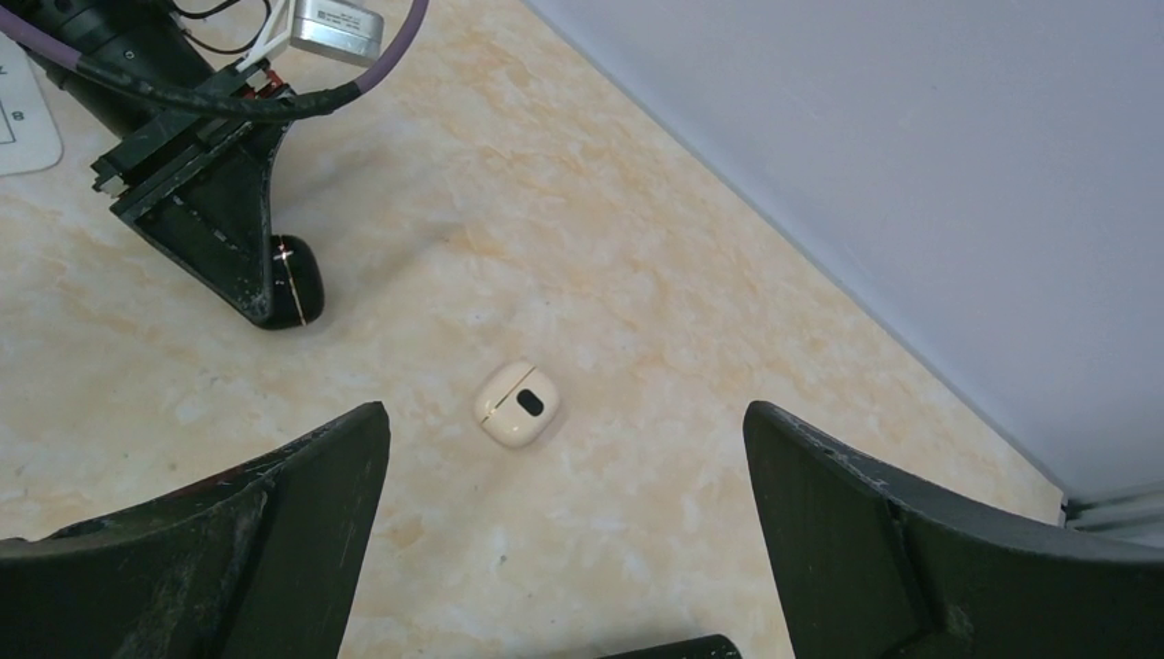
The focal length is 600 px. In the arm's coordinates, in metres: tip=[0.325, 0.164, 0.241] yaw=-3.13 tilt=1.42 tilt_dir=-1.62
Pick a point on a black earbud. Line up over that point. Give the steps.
Black earbud: pixel (297, 298)
Going straight down, the gripper lands at: (419, 565)
Error right in the picture ≈ -0.092 m
Error up in the picture ≈ 0.130 m
Picture right, in the arm's axes = (cos(yaw), sin(yaw)) = (cos(-3.13), sin(-3.13)) = (-1.000, -0.012)
Picture up, in the arm's axes = (-sin(yaw), cos(yaw)) = (0.012, -1.000)
Move = error right × picture right + error up × picture up = -0.092 × (-1.000, -0.012) + 0.130 × (0.012, -1.000) = (0.094, -0.129) m
Target = tip + move = (0.325, 0.164) + (0.094, -0.129) = (0.419, 0.035) m
Distance to move = √(0.094² + (-0.129)²) = 0.160 m
Lined up before the move (within 0.02 m)? 0.160 ≥ 0.02, so no
